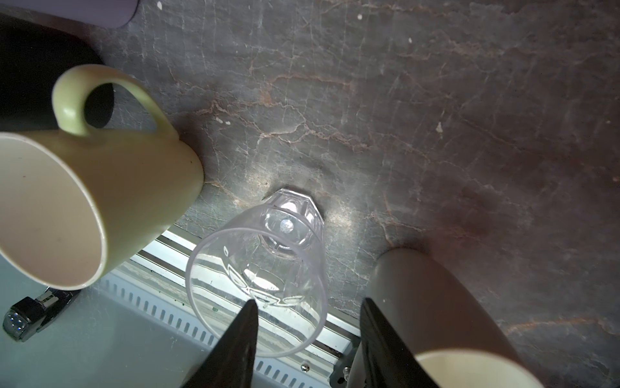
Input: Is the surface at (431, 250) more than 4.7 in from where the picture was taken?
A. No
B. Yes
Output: B
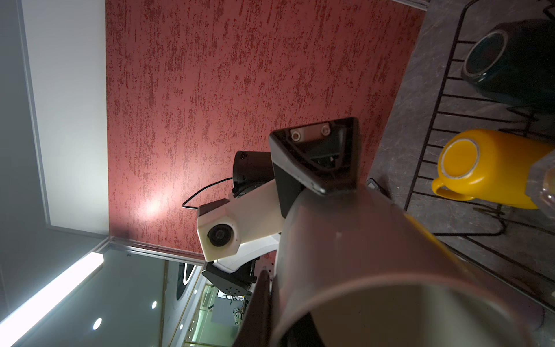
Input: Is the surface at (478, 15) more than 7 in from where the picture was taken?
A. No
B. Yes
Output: B
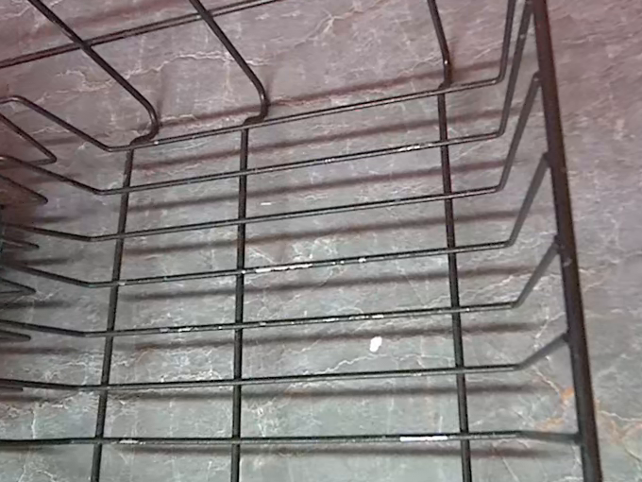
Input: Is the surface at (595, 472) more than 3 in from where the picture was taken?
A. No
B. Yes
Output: B
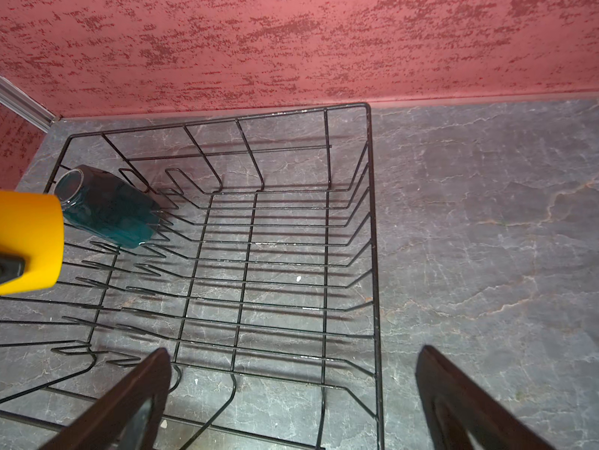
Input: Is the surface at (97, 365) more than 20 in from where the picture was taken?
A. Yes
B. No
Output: B
